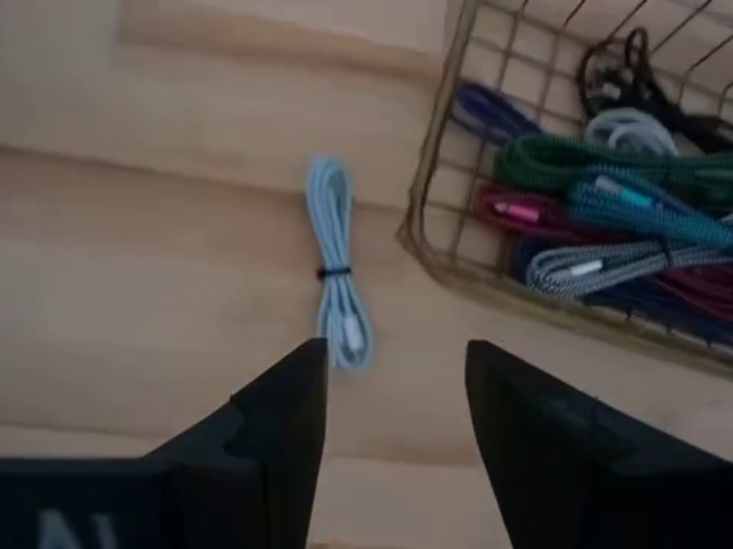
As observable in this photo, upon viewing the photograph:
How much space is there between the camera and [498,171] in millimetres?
274

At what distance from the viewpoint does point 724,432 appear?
1.027 ft

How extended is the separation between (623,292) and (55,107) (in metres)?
0.323

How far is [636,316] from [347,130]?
0.205m

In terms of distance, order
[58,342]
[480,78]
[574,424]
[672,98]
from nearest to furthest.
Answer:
[574,424] < [58,342] < [480,78] < [672,98]

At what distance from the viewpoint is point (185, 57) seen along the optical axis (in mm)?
264

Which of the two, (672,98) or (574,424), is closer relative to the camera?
(574,424)

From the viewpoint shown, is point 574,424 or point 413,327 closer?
point 574,424

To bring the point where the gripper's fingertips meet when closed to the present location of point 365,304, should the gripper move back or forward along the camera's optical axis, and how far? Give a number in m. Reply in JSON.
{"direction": "forward", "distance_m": 0.167}

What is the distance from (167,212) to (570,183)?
212 mm

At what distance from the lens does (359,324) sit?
0.867 feet

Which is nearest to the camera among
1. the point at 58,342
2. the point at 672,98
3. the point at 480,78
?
the point at 58,342

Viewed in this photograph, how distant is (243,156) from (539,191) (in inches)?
6.37

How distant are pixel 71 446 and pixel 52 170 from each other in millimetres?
142

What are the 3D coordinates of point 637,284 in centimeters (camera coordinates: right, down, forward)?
(15.3, 0.6, 28.0)

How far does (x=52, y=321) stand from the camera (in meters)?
0.248

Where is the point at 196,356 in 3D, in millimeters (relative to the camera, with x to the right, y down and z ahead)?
(-90, 43, 260)

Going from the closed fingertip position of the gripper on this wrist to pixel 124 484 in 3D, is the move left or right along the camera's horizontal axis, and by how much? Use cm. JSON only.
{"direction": "left", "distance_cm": 2.5}

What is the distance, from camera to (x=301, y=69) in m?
0.275

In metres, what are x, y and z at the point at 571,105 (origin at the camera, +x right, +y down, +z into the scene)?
(0.125, -0.103, 0.303)

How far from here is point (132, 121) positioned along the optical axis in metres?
0.258

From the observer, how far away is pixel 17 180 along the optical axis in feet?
0.811

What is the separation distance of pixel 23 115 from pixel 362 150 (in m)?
0.177

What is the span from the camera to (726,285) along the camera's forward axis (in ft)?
0.931

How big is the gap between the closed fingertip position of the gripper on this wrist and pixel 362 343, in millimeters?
153

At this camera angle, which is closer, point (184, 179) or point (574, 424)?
point (574, 424)

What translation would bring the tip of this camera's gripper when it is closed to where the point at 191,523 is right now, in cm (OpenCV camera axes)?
(-2.2, -0.1, -7.2)
